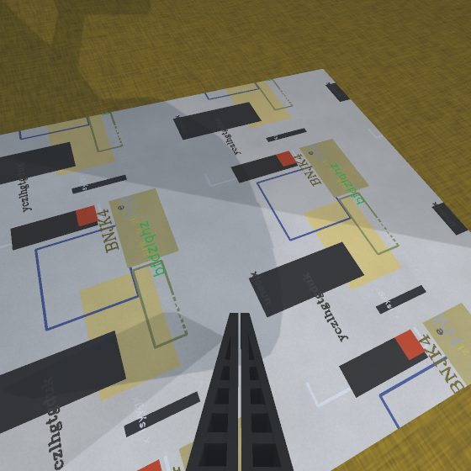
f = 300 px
Centering the claw on the sheet of paper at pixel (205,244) means moving it seventeen millimetres to the left and sixteen millimetres up.
Centering the claw on the spot at pixel (149,28) means moving it seventy-three millimetres to the left and one hundred twenty-nine millimetres up.
Centering the claw on the spot at pixel (386,215) means moving it eighty-one millimetres to the right and twenty-two millimetres up.
